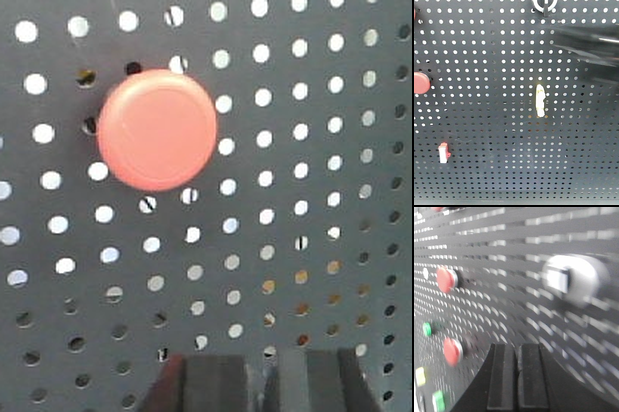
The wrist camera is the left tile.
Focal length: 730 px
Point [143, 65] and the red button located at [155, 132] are 0.03m apart.
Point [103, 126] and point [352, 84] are 0.11m apart.
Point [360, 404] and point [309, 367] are 0.01m apart.
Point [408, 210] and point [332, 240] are 0.04m apart.
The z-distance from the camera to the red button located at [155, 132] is 0.23m.
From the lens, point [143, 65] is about 0.24m away.
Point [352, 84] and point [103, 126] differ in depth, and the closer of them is point [103, 126].
